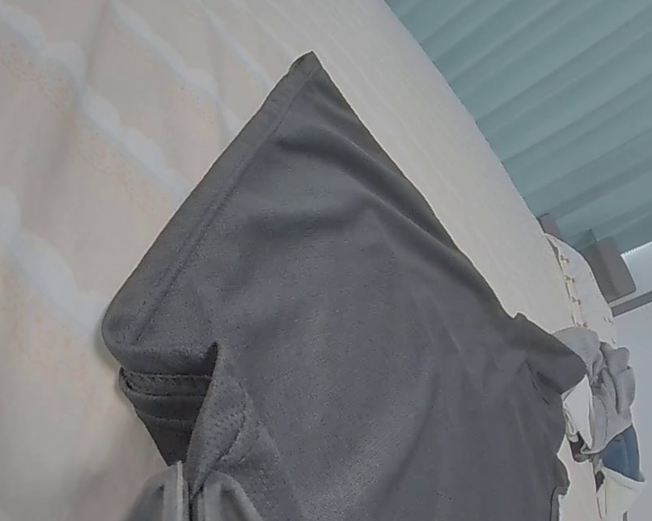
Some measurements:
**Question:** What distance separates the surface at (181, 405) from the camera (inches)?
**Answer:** 4.8 in

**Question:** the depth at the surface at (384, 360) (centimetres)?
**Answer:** 25.6 cm

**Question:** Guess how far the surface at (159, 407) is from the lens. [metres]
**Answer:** 0.120 m

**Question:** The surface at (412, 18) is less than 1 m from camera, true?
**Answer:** No

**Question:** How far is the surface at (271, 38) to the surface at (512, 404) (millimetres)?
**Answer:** 429 mm

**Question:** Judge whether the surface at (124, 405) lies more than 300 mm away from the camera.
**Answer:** No

